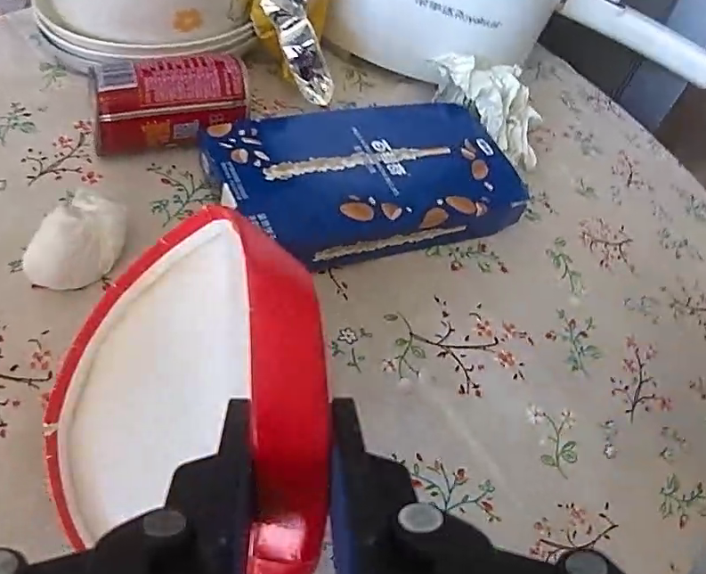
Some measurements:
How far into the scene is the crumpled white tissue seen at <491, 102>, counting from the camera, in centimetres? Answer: About 34.0 centimetres.
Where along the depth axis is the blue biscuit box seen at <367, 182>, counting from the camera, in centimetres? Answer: About 28.0 centimetres.
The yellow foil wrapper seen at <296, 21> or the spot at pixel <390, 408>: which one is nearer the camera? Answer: The spot at pixel <390, 408>.
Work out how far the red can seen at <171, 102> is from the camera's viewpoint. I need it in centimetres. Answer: About 25.8 centimetres.
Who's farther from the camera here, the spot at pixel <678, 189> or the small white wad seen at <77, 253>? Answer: The spot at pixel <678, 189>.
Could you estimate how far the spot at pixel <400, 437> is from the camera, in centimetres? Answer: About 23.6 centimetres.
